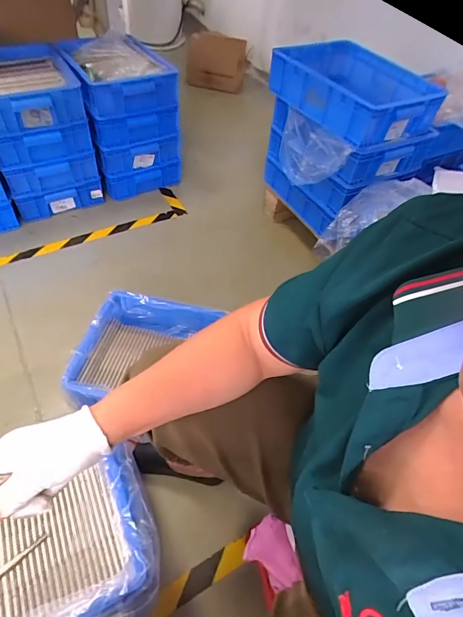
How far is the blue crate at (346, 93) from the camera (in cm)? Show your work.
Opposite edges: (272, 50), (429, 128)
Physical span ≈ 47.5 cm
Span in pixels = √((429 − 272)² + (128 − 50)²) = 175 px
Focal length ≈ 370 px
Distance = focal length × physical span / span in pixels = 370 × 47.5 / 175 = 100.4 cm
